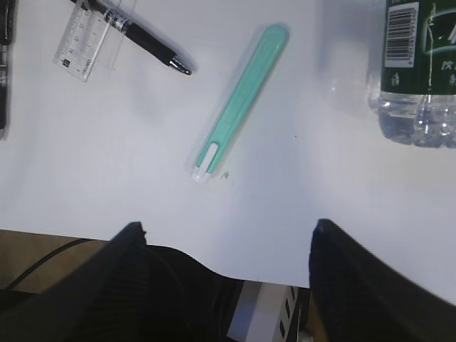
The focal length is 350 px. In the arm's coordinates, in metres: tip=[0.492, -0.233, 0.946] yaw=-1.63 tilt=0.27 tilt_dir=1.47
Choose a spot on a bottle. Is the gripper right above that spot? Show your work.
Bottle: pixel (420, 64)
Going straight down, the gripper lands at: (278, 111)
Error right in the picture ~ 0.074 m
Error up in the picture ~ 0.044 m
Picture right, in the arm's axes = (cos(yaw), sin(yaw)) = (cos(-1.63), sin(-1.63)) = (-0.059, -0.998)
Picture up, in the arm's axes = (-sin(yaw), cos(yaw)) = (0.998, -0.059)
Move = error right * picture right + error up * picture up = 0.074 * (-0.059, -0.998) + 0.044 * (0.998, -0.059) = (0.040, -0.076) m
Target = tip + move = (0.492, -0.233) + (0.040, -0.076) = (0.532, -0.309) m
Distance to move = sqrt(0.040**2 + (-0.076)**2) = 0.086 m
Lined up (within 0.02 m)? 0.086 >= 0.02, so no
